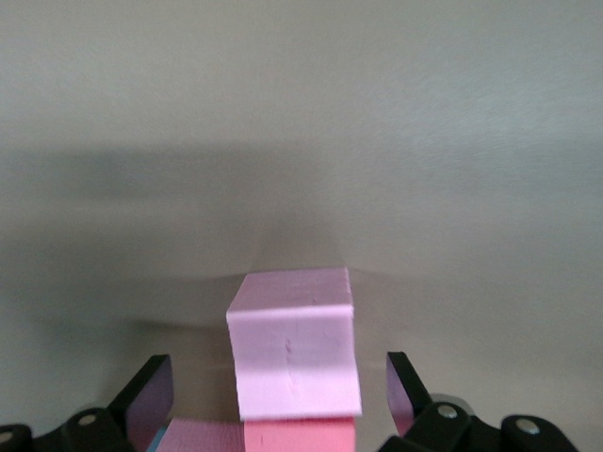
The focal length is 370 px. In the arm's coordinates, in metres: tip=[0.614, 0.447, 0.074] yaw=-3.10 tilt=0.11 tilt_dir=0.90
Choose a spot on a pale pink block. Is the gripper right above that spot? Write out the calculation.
Pale pink block: at (293, 348)
Spot straight below the gripper: (283, 341)
Gap right in the image ≈ 0.005 m
Gap up in the image ≈ -0.004 m
Image right, in the arm's axes = (cos(yaw), sin(yaw)) = (cos(-3.10), sin(-3.10)) = (-0.999, -0.042)
Image up, in the arm's axes = (-sin(yaw), cos(yaw)) = (0.042, -0.999)
Move = gap right × image right + gap up × image up = 0.005 × (-0.999, -0.042) + (-0.004) × (0.042, -0.999) = (-0.005, 0.004) m
New position = tip + move = (0.614, 0.447) + (-0.005, 0.004) = (0.609, 0.451) m
Length of the move = √((-0.005)² + 0.004²) = 0.006 m
Lined up (within 0.02 m)? 0.006 < 0.02, so yes
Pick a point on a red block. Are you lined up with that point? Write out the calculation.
Red block: at (299, 434)
Spot straight below the gripper: (283, 341)
Gap right in the image ≈ 0.007 m
Gap up in the image ≈ -0.053 m
Image right, in the arm's axes = (cos(yaw), sin(yaw)) = (cos(-3.10), sin(-3.10)) = (-0.999, -0.042)
Image up, in the arm's axes = (-sin(yaw), cos(yaw)) = (0.042, -0.999)
Move = gap right × image right + gap up × image up = 0.007 × (-0.999, -0.042) + (-0.053) × (0.042, -0.999) = (-0.009, 0.053) m
New position = tip + move = (0.614, 0.447) + (-0.009, 0.053) = (0.605, 0.500) m
Length of the move = √((-0.009)² + 0.053²) = 0.054 m
Lined up (within 0.02 m)? 0.054 ≥ 0.02, so no
